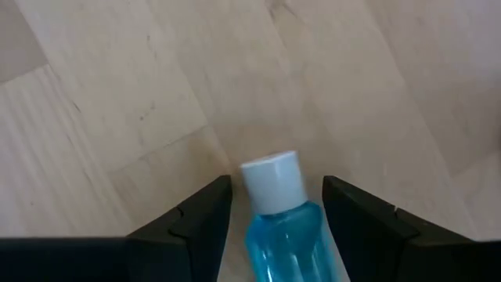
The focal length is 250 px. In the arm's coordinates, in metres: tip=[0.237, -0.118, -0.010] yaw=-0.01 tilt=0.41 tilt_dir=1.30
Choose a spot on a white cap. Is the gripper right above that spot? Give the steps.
White cap: pixel (272, 172)
Spot straight below the gripper: (275, 184)
Error right in the picture ≈ -0.004 m
Error up in the picture ≈ 0.006 m
Picture right, in the arm's axes = (cos(yaw), sin(yaw)) = (cos(-0.01), sin(-0.01)) = (1.000, -0.010)
Picture up, in the arm's axes = (-sin(yaw), cos(yaw)) = (0.010, 1.000)
Move = error right · picture right + error up · picture up = -0.004 · (1.000, -0.010) + 0.006 · (0.010, 1.000) = (-0.004, 0.006) m
Goal = tip + move = (0.237, -0.118) + (-0.004, 0.006) = (0.233, -0.112) m
Distance to move = √((-0.004)² + 0.006²) = 0.007 m
Lined up (within 0.02 m)? 0.007 < 0.02, so yes
